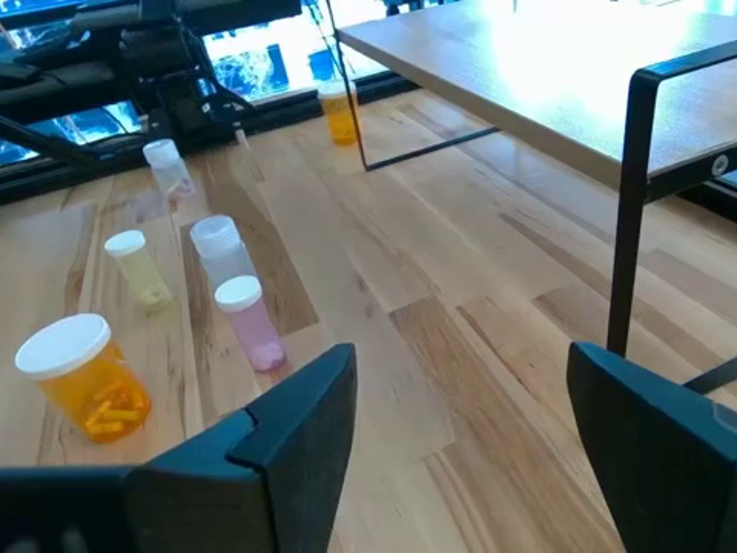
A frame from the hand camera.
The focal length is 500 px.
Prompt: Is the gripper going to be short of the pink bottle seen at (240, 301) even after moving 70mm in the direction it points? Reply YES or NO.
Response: YES

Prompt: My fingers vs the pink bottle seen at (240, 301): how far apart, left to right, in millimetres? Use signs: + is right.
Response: -117

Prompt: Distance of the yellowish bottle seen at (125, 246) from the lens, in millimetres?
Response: 362

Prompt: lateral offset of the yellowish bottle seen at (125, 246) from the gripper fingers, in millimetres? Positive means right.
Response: -229

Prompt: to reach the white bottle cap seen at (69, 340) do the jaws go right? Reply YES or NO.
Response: NO

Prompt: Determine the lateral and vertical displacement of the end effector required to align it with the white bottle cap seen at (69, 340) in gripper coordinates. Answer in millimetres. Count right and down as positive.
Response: (-204, 70)

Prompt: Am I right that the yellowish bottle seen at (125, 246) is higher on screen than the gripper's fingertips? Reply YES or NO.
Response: YES

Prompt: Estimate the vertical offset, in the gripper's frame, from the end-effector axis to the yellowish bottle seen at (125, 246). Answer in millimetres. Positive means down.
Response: 49

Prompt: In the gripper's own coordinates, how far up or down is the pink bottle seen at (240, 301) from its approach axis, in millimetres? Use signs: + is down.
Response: 58

